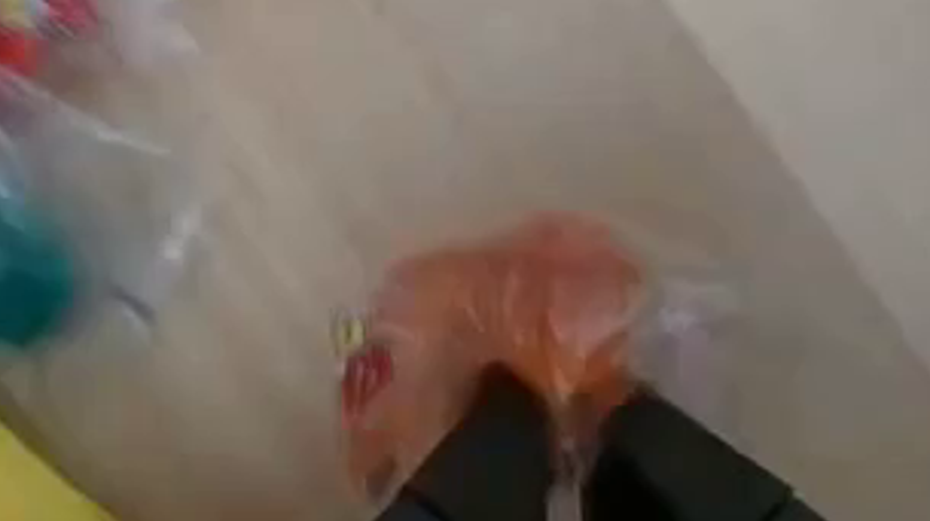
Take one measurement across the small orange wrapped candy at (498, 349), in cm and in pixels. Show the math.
Real size ~ 3.2 cm
Opposite edges: (344, 375), (639, 327)
Size in the image = sqrt((639 - 344)**2 + (375 - 327)**2) = 299 px
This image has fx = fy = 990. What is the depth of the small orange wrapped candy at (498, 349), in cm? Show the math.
Distance from the camera = focal length * real size / size in the image = 990 * 3.2 / 299 = 10.6 cm
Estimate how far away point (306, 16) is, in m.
0.106
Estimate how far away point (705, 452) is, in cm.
8.2
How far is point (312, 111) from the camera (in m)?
0.106
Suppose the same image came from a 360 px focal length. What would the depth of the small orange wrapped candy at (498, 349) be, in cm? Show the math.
Distance from the camera = focal length * real size / size in the image = 360 * 3.2 / 299 = 3.9 cm
